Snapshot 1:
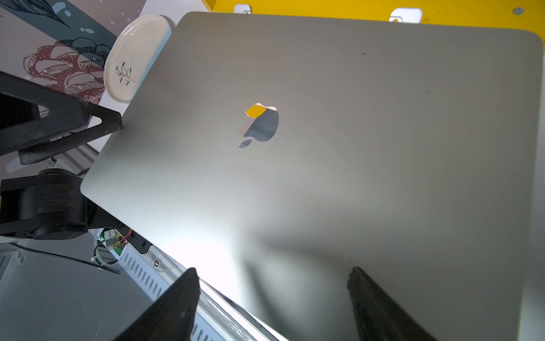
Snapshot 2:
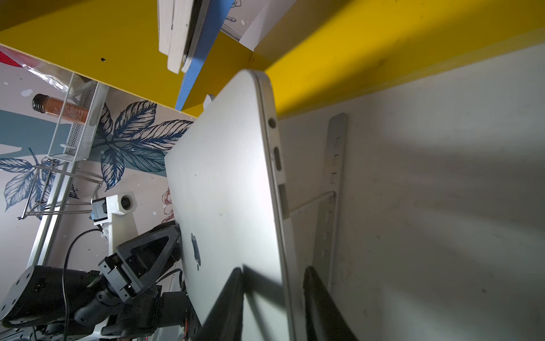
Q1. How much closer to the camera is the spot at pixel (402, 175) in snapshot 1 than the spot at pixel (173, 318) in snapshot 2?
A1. 31.3 cm

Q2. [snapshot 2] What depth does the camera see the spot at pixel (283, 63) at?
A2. roughly 31.3 cm

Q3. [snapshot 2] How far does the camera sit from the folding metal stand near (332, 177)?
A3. roughly 18.8 cm

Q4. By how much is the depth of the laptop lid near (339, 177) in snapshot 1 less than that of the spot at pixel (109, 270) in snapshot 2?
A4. 13.3 cm

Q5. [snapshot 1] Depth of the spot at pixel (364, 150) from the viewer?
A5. roughly 12.0 cm

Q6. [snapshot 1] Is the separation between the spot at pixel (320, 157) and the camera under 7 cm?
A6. no

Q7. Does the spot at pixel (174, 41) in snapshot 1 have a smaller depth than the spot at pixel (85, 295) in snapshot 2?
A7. yes

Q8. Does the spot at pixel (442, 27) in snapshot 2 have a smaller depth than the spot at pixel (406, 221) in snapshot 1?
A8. no

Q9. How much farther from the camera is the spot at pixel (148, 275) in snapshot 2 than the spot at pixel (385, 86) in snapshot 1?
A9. 12.6 cm

